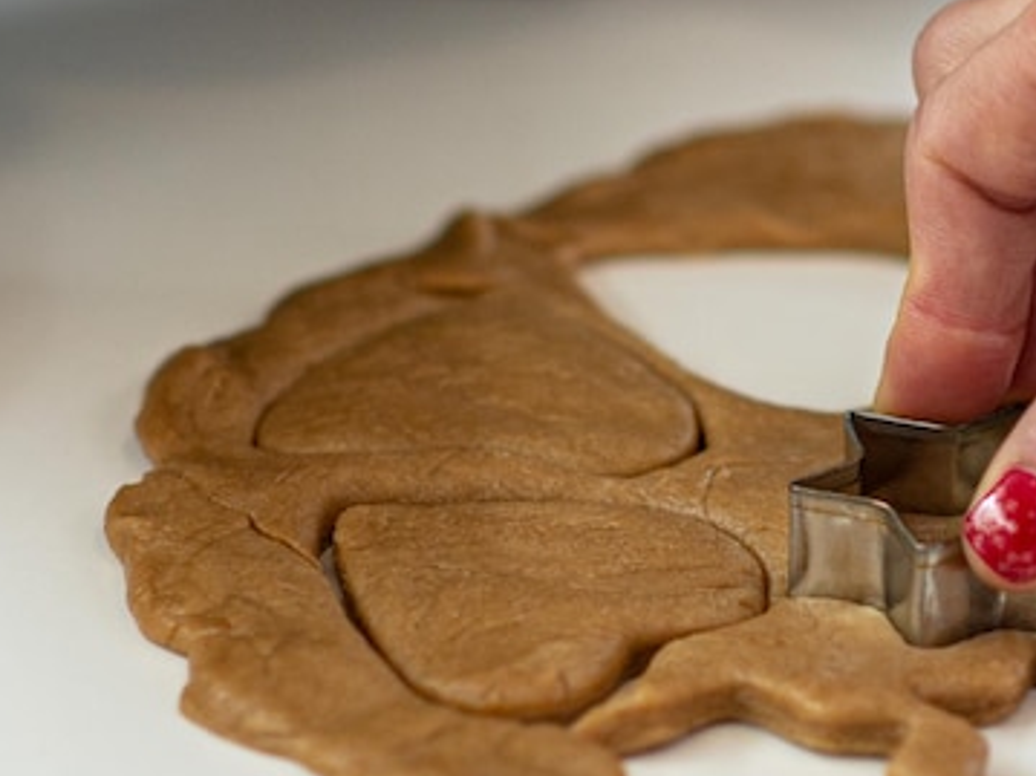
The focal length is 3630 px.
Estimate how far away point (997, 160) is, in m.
0.539
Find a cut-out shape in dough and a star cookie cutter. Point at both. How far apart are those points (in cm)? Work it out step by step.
Cut-out shape in dough: pixel (538, 592), depth ≈ 52.0 cm
Star cookie cutter: pixel (919, 535), depth ≈ 52.9 cm
Offset in the image plane ≈ 5.5 cm
Depth offset = 52.9 - 52.0 = 0.9 cm
Distance = √(offset in the image plane² + depth offset²) = √(5.5² + 0.9²) = 5.6 cm
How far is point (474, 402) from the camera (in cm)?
58.2
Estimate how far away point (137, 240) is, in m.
0.666
